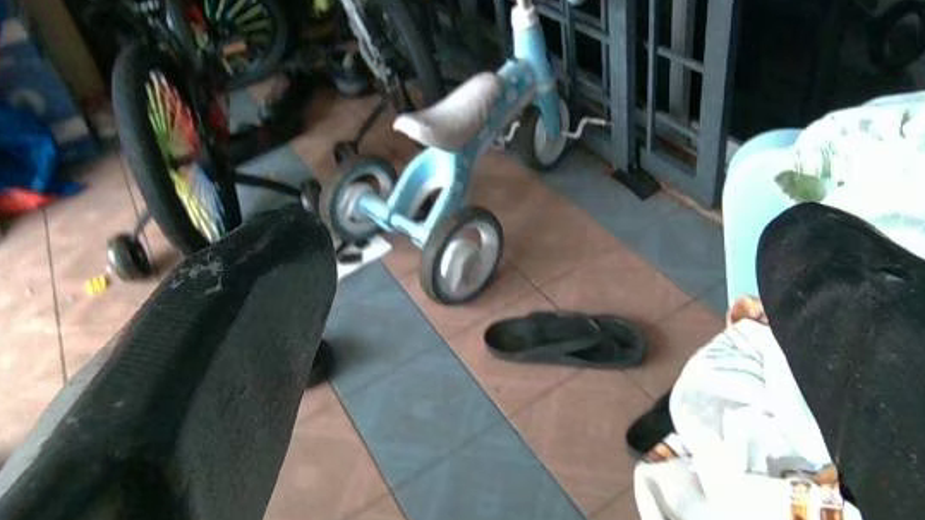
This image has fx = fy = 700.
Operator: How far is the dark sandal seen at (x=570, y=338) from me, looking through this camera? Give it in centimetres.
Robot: 107.3
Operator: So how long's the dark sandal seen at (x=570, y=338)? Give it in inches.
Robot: 9.9
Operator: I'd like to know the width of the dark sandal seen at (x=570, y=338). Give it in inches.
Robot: 3.1
